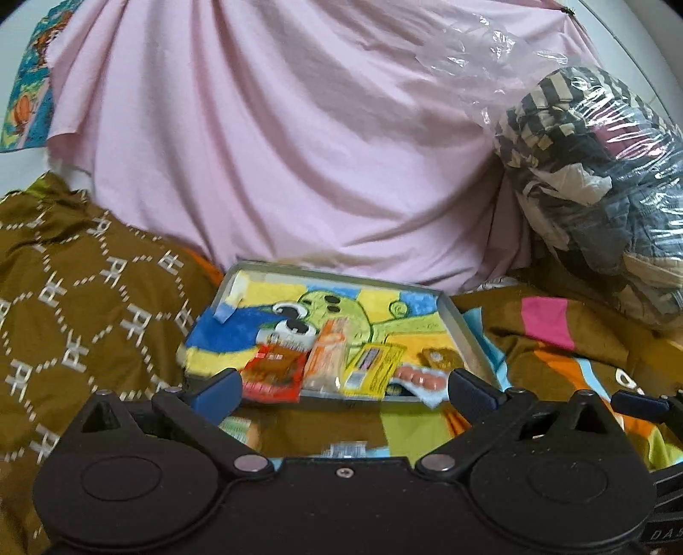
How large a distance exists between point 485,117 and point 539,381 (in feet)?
1.55

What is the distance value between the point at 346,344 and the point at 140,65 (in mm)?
530

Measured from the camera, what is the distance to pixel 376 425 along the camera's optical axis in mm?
311

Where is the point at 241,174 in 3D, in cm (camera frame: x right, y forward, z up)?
(-15.7, 44.3, 18.2)

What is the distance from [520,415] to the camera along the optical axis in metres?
0.08

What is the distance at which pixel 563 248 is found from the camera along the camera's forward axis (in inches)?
18.72

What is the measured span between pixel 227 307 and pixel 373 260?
0.25 meters

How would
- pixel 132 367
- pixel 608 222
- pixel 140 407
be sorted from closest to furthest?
pixel 140 407 → pixel 132 367 → pixel 608 222

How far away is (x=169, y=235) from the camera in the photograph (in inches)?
16.80

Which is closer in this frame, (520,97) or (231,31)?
(231,31)

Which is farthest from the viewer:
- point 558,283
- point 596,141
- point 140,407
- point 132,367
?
point 558,283

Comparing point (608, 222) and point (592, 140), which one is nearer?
point (592, 140)

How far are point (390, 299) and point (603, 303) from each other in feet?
1.34

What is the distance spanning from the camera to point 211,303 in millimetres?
378

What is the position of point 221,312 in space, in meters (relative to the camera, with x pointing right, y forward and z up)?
(-0.159, 0.390, -0.022)

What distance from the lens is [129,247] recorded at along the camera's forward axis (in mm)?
292

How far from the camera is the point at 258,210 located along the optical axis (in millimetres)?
458

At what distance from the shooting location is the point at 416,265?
0.56 m

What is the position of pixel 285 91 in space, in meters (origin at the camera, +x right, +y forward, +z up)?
(-0.095, 0.433, 0.327)

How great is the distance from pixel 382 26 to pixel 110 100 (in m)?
0.49

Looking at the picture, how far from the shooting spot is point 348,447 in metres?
0.29

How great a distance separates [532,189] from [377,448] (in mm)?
462

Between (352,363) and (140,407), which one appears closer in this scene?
(140,407)
